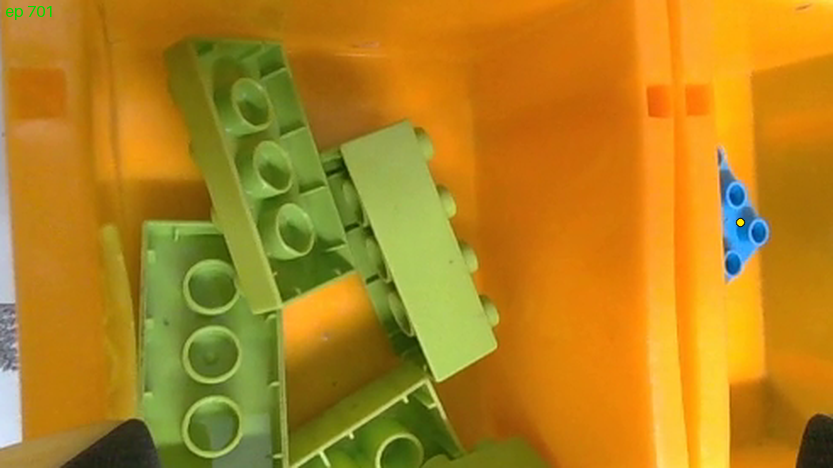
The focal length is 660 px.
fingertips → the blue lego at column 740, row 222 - 16.2cm.
